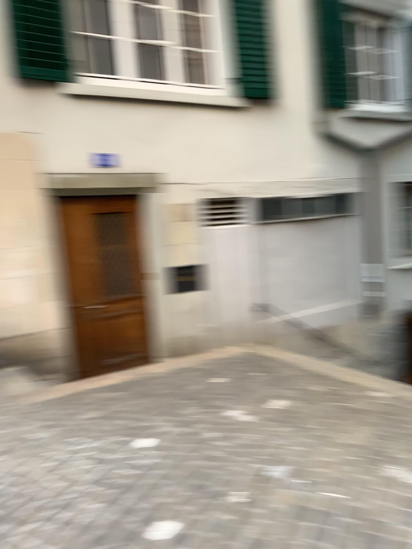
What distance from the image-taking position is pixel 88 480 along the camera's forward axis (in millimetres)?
2371

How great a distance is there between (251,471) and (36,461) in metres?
1.22

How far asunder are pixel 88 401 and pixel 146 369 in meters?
0.91

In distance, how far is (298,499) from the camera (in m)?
2.09

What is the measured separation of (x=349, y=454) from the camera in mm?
2461

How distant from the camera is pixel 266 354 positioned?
4.74 meters

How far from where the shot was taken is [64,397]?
3.66m

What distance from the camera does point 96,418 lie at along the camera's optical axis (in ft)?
10.4

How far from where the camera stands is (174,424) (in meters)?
2.97

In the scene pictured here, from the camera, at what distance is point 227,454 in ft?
8.32

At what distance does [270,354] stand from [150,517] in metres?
2.83

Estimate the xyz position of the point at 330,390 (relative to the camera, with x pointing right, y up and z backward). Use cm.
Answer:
(95, -92, -347)

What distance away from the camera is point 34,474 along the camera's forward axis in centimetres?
247

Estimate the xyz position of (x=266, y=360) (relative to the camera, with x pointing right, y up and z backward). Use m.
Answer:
(0.59, -0.89, -4.46)

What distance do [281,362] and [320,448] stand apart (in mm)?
1802

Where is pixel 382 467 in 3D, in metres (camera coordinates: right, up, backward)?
(0.90, -1.01, -2.33)
